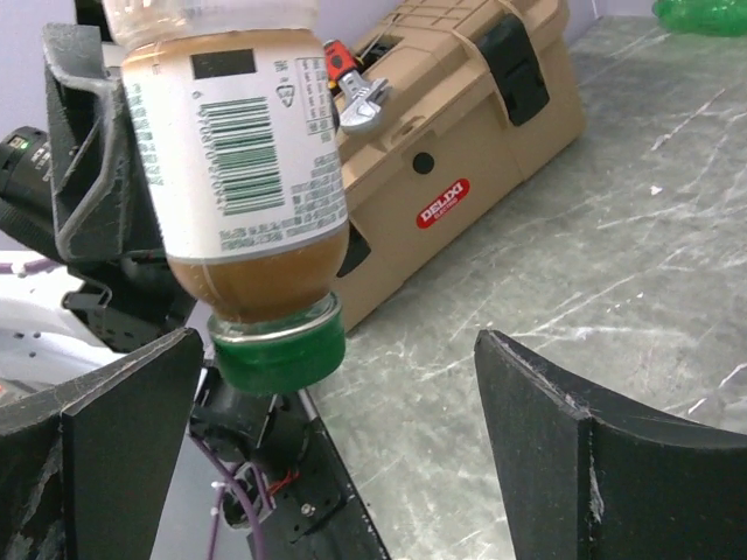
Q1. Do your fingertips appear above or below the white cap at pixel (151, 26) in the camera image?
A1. below

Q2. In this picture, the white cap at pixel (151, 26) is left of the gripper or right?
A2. left

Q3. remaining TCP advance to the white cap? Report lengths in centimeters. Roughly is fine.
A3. 3

